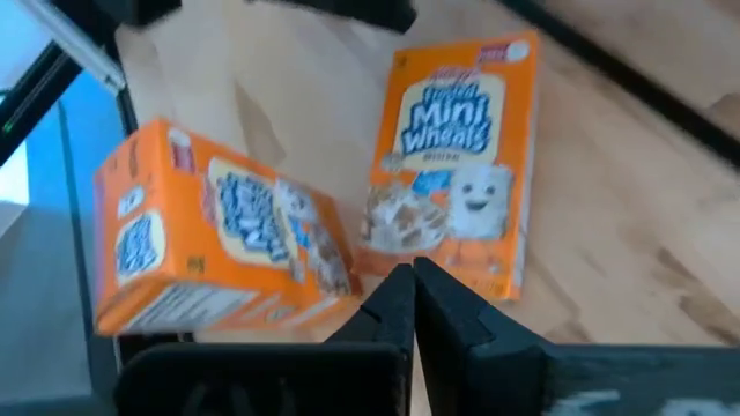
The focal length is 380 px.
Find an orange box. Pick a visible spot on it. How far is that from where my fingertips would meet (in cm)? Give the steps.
Where the fingertips would meet: pixel (413, 271), depth ≈ 10.9 cm
Orange box: pixel (451, 173), depth ≈ 16.6 cm
Forward = object depth − fingertip depth = 16.6 − 10.9 = 5.7 cm
Right of the fingertips ≈ 2.2 cm
Down from the fingertips ≈ -3.4 cm
Straight-line distance = √(forward² + right² + down²) = √(5.7² + 2.2² + (-3.4)²) = 7.0 cm
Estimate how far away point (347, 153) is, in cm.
25.2
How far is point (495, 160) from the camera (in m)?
0.159
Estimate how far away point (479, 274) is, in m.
0.152
